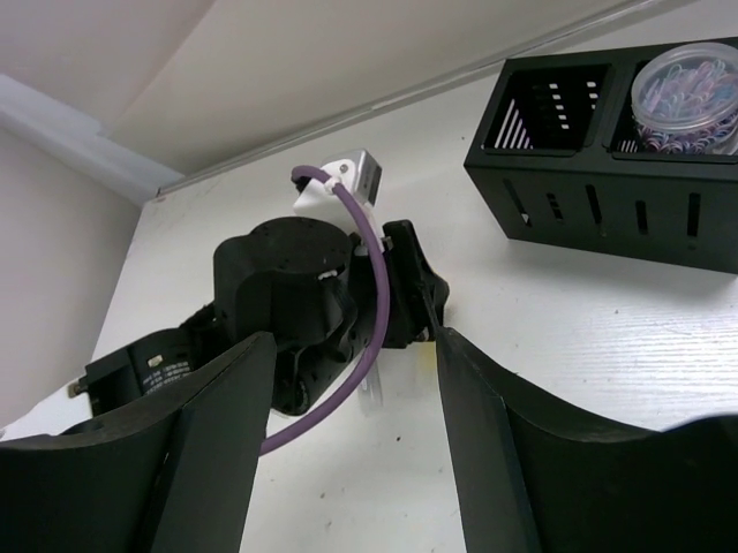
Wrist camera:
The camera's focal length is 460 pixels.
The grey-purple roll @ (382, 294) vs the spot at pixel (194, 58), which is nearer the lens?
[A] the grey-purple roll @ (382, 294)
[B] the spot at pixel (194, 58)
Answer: A
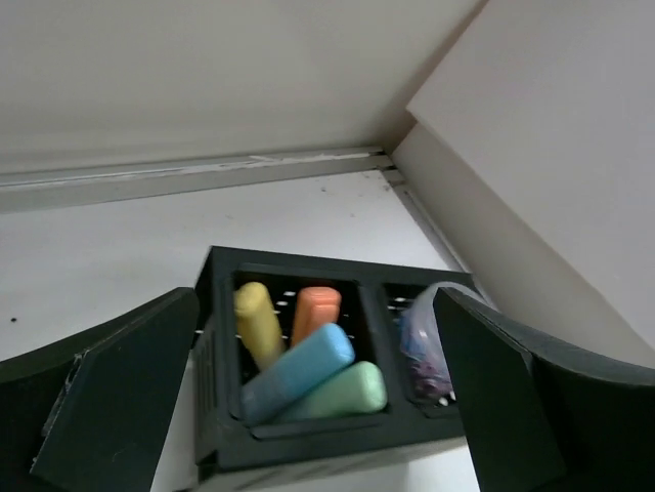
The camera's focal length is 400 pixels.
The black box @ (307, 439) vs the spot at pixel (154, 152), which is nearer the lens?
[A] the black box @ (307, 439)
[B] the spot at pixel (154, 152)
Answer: A
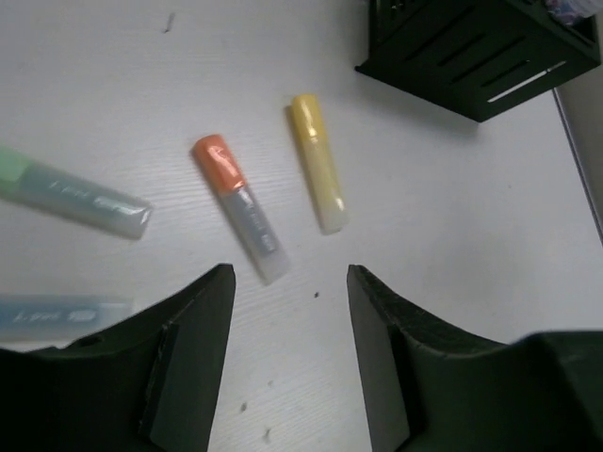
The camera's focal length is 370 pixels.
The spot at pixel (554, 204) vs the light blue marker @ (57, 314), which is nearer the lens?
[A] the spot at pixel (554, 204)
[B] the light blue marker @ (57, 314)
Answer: B
